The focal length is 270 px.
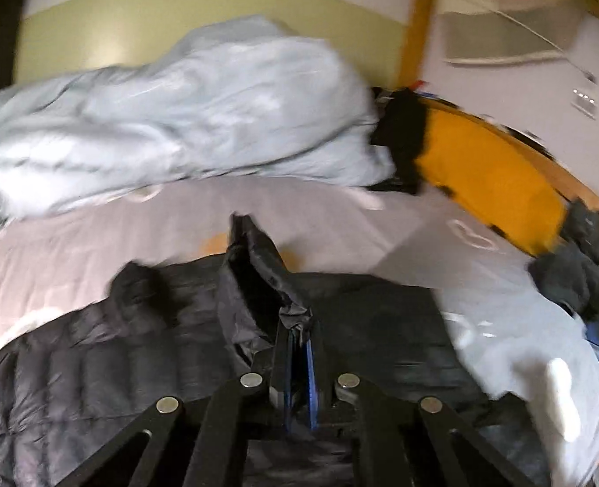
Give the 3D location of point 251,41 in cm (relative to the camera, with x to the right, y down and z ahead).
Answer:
(-9.7, -42.4, 44.0)

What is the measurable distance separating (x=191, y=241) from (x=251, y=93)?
1.038ft

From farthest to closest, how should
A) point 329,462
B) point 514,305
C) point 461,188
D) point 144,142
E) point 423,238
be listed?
point 461,188 → point 423,238 → point 144,142 → point 514,305 → point 329,462

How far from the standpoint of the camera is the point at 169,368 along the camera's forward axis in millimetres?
189

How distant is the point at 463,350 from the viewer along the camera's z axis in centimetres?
27.2

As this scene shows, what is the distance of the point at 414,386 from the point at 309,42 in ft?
1.99

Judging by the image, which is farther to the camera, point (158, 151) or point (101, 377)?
point (158, 151)

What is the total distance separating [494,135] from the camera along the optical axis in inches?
22.37

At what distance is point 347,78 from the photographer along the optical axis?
50.6cm

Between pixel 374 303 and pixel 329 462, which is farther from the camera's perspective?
pixel 374 303

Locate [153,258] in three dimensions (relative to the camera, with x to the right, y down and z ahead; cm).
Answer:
(-20.0, 1.8, 33.1)

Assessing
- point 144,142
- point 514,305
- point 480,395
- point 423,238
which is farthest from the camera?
point 423,238

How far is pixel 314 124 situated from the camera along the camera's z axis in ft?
1.67

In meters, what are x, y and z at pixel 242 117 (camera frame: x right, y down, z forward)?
(-0.106, -0.238, 0.461)

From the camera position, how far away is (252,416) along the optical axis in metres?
0.07

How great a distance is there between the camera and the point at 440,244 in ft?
1.52

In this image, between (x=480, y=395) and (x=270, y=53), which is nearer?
(x=480, y=395)

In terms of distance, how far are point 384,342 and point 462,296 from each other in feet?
0.66

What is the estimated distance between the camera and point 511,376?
0.778 ft

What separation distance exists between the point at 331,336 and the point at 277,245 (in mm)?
185

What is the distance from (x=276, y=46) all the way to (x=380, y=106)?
0.45 meters

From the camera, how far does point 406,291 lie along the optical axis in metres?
0.29

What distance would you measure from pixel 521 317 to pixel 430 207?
1.144ft
